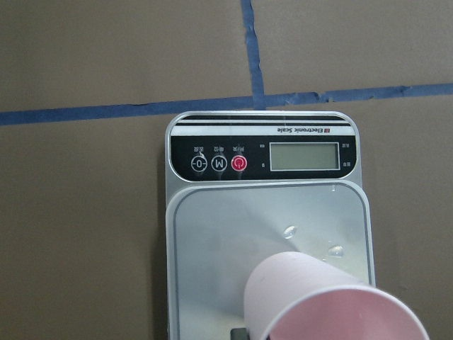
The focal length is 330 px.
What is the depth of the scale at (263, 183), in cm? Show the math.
Actual span ≈ 14.2 cm
Edges: (166, 226), (369, 222)
Span in the image = √((369 − 166)² + (226 − 222)²) = 203 px
Depth = focal length × actual span / span in the image = 330 × 14.2 / 203 = 23.1 cm
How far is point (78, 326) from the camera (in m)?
0.240
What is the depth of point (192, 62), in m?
0.265
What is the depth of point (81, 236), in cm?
24.5
